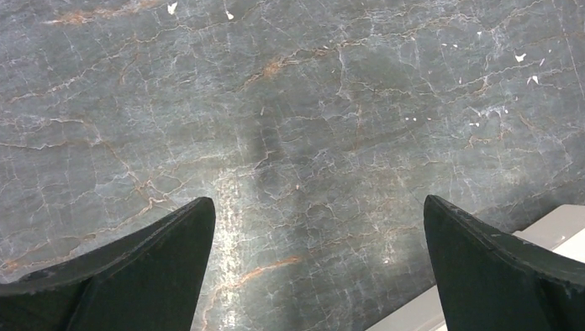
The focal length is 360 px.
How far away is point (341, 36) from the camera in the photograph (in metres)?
0.315

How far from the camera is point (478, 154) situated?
12.77 inches

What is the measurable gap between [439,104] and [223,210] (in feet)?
0.705

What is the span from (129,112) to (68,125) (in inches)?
1.97

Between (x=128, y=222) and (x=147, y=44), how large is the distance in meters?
0.150

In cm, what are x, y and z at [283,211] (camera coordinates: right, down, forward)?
(-0.7, 4.0, 32.2)

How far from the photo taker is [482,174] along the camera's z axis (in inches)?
12.82

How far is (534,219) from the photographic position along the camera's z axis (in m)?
0.330

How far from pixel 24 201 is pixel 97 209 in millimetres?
57

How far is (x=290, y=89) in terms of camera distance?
31.7cm

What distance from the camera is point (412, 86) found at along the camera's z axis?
12.57 inches

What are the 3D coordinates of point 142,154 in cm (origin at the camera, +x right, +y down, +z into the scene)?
(-12.5, -1.0, 31.6)

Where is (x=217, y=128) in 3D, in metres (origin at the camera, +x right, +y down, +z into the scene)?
(-0.064, -0.031, 0.317)

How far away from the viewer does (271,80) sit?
1.036 ft

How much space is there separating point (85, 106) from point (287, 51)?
0.571 ft

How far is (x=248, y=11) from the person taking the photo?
0.312 m

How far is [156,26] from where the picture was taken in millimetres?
311

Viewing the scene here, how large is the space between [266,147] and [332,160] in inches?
2.30
